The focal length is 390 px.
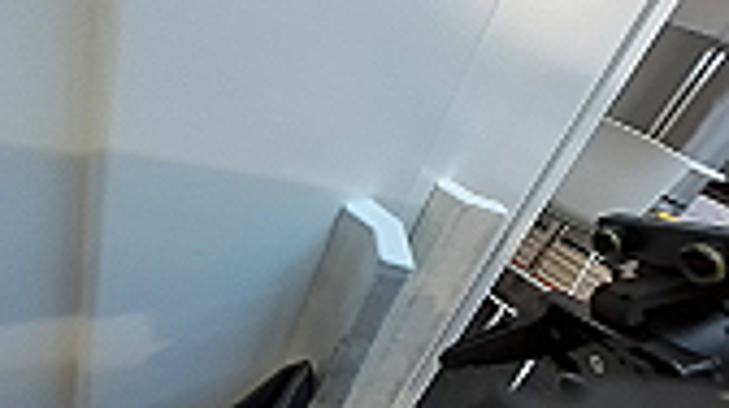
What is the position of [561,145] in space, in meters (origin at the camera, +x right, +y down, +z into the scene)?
(0.199, -0.068, 0.379)

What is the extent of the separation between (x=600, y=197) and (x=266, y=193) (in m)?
1.457

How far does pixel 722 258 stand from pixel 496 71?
6.47 inches

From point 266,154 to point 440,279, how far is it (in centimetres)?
11.6

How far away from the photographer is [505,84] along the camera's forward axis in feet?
0.569

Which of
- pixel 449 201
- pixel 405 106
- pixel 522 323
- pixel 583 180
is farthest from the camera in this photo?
pixel 583 180

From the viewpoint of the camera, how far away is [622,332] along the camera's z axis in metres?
0.206

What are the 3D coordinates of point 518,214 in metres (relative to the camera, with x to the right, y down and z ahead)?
(0.166, 0.000, 0.403)

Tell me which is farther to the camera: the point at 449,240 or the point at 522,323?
the point at 522,323

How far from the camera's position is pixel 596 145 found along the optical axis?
4.102 feet

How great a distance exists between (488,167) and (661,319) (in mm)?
123

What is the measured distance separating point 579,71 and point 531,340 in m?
0.187

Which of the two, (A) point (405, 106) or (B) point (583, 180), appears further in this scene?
(B) point (583, 180)

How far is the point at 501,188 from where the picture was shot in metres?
0.283

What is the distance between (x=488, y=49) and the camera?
14.0 cm

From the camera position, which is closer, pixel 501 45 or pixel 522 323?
pixel 501 45

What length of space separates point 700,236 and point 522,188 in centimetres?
15.2

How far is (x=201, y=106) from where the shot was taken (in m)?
0.070

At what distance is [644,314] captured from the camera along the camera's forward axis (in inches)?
8.21

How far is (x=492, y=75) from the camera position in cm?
15.6

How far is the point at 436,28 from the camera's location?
0.356 ft

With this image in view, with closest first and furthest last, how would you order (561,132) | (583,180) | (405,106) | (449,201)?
(405,106) → (449,201) → (561,132) → (583,180)

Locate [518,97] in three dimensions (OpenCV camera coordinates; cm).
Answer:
(8.2, -6.0, 19.8)
